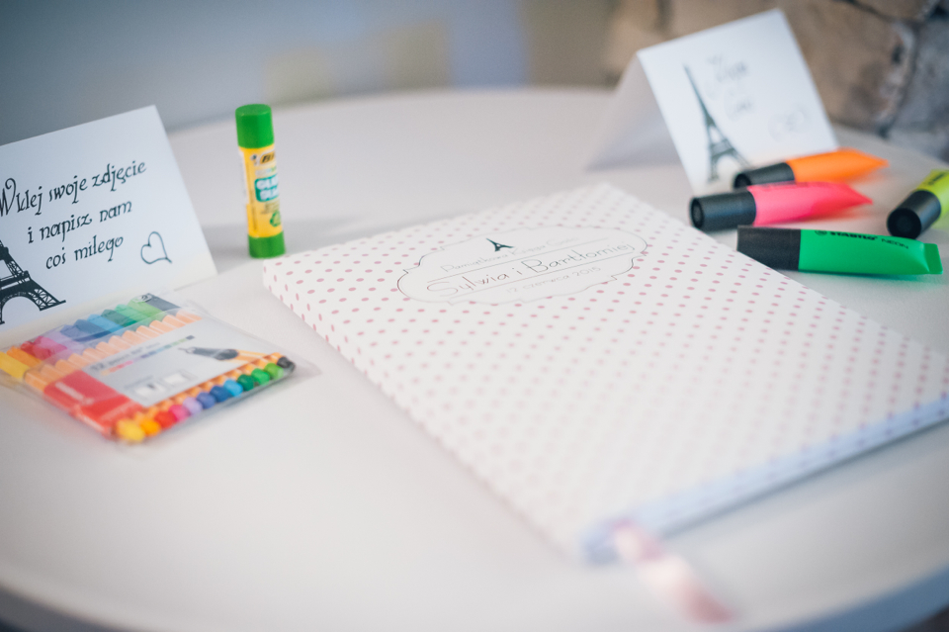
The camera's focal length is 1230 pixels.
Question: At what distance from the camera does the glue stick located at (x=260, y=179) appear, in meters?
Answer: About 0.645 m.

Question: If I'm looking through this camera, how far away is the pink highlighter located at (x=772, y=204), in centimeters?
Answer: Somewhere near 68.3 cm.

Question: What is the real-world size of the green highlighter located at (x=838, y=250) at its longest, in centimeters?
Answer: Best guess, 10.5 cm.

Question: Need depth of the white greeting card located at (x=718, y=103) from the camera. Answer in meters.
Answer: Its depth is about 0.740 m.

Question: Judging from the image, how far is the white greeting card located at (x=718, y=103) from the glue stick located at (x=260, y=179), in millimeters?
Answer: I'd say 282 mm.

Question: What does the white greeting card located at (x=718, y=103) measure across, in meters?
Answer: That'd be about 0.133 m.

